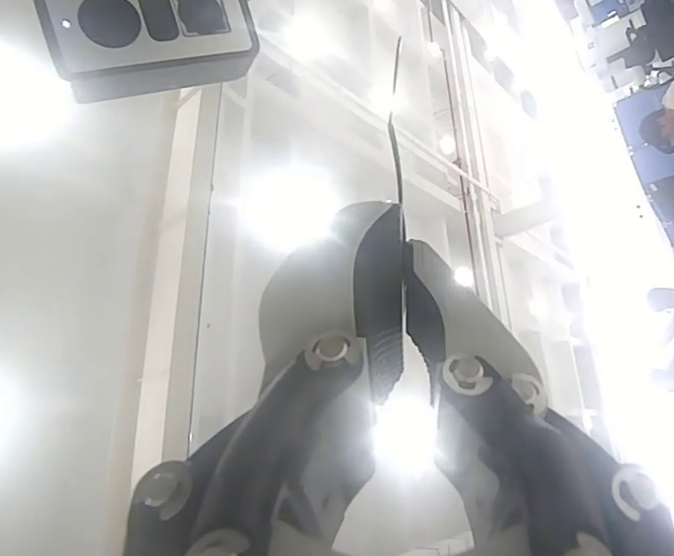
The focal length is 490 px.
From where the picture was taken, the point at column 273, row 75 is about 5.47 m away.
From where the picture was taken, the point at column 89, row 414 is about 3.88 m away.
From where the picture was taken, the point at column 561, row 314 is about 5.48 m away.
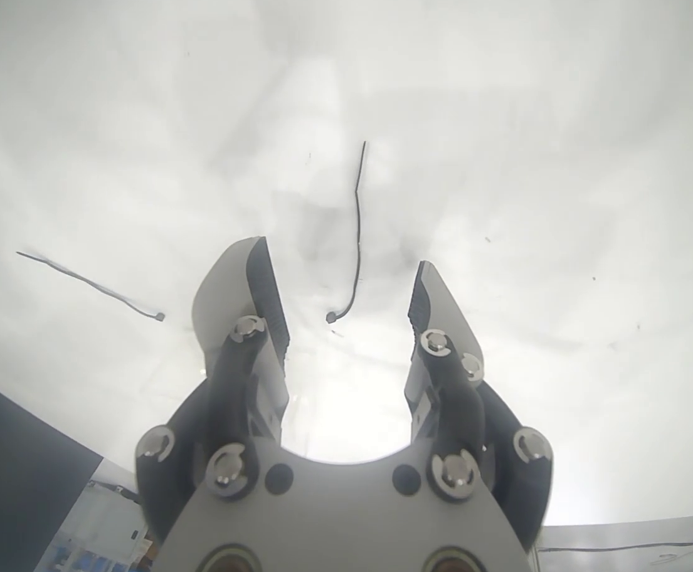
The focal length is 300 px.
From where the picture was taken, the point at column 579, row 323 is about 0.14 m away.
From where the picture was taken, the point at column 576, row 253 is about 0.12 m away.
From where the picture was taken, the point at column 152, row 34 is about 0.09 m away.
